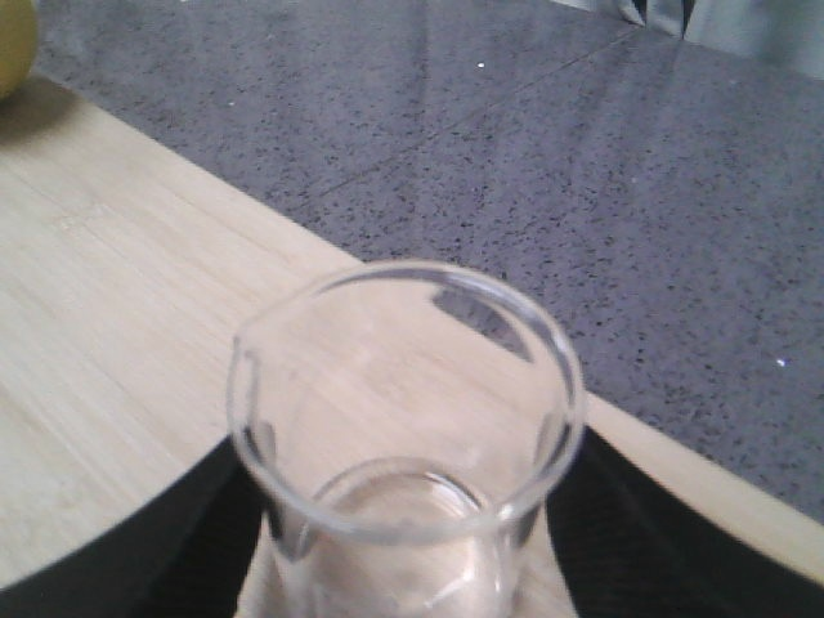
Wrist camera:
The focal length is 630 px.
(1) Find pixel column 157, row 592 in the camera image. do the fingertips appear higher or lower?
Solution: higher
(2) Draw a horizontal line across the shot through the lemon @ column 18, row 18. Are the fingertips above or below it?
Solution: below
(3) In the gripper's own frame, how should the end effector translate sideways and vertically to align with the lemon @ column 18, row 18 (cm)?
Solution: 15 centimeters left, 8 centimeters up
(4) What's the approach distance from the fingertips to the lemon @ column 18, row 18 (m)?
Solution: 0.17 meters
